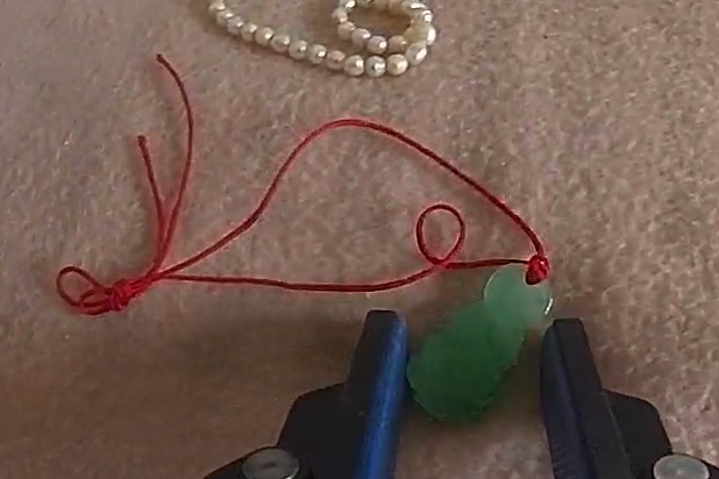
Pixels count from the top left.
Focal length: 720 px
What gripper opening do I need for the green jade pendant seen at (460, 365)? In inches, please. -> My estimate is 0.5 inches.
